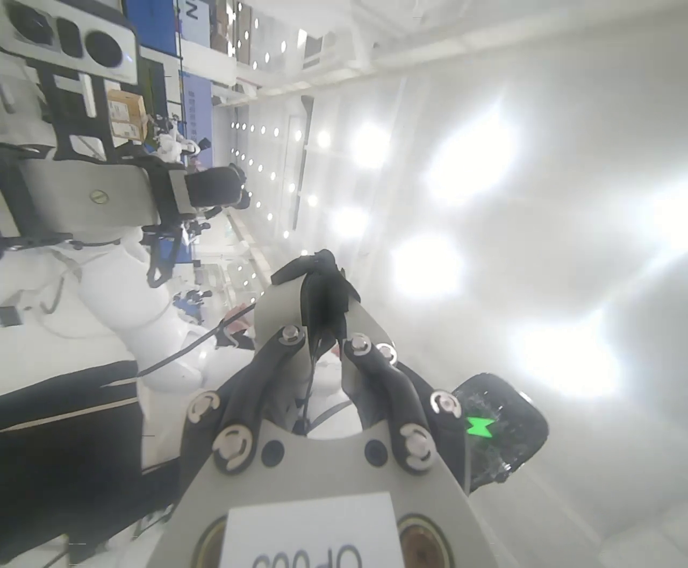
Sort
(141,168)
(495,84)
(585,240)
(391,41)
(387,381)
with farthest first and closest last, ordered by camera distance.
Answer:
(391,41) → (495,84) → (585,240) → (141,168) → (387,381)

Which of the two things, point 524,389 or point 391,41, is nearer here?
point 524,389

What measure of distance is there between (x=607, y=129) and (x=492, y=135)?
111.2 cm

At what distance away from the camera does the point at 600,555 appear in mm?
2606

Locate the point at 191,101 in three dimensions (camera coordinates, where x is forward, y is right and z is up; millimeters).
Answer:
(4695, -2741, 3531)

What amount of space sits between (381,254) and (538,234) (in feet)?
7.590

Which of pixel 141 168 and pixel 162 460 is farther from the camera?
pixel 162 460

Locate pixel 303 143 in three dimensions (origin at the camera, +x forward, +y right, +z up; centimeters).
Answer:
(585.6, -67.1, 338.1)

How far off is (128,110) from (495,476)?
2394mm

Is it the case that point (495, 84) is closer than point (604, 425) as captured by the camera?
No

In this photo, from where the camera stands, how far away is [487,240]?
3.420m

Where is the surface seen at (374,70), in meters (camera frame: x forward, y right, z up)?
(4.460, 0.810, 3.933)

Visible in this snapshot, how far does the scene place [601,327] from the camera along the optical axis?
280.5 cm

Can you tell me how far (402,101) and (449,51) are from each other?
2.779 ft

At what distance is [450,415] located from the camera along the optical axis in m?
0.071

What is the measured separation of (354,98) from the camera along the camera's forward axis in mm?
4738

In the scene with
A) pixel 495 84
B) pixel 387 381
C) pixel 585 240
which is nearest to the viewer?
pixel 387 381

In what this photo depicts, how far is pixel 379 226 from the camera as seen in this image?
4625mm

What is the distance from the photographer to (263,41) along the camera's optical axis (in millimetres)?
5260

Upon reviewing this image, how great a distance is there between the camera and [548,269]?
3.007 meters

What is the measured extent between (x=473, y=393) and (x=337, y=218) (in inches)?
201.54

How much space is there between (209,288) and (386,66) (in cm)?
615.8

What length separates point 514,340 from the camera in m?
3.368
